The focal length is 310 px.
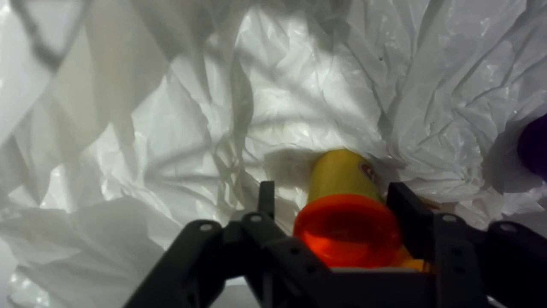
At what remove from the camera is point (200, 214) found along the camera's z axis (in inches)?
6.69

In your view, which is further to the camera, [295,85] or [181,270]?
[295,85]

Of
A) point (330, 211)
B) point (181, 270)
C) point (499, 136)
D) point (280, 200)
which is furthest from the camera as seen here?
point (280, 200)

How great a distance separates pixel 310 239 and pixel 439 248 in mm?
66

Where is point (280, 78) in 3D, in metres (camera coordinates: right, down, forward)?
(0.003, -0.040, 0.162)

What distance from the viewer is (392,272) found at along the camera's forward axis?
3.77 inches

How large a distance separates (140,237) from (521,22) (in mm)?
206

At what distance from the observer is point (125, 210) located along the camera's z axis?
0.17 metres

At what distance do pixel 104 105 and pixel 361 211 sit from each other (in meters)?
0.12

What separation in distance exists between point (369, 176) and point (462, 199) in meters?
0.06

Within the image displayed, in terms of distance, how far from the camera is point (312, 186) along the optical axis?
171 mm

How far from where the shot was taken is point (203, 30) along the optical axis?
0.431ft

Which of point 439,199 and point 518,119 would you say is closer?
point 518,119

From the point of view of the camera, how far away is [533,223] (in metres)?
0.19

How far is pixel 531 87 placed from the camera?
0.15 m

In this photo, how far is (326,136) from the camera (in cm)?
17.9

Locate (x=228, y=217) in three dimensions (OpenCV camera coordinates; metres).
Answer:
(-0.026, 0.034, 0.175)

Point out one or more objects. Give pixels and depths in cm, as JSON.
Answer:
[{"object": "orange-lidded yellow jar", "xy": [346, 231], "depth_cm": 14.7}]
